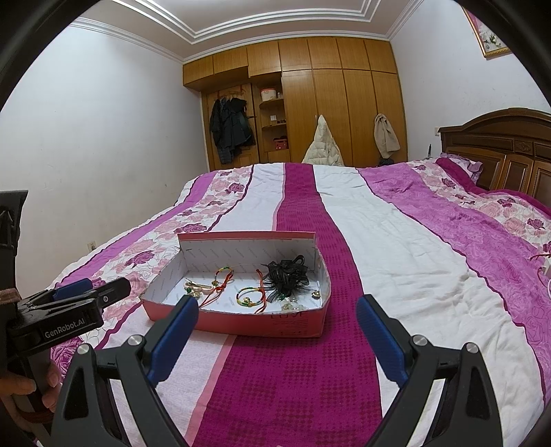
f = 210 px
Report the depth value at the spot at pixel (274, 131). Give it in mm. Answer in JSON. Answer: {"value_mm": 2808}
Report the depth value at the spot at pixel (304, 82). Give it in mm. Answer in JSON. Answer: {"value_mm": 2093}
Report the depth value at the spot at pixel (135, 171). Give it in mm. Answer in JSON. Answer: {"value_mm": 1709}
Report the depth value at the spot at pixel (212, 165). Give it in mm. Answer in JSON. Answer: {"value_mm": 3231}
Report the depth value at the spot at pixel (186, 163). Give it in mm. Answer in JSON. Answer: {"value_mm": 2601}
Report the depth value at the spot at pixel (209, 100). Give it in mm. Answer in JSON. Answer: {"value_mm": 2790}
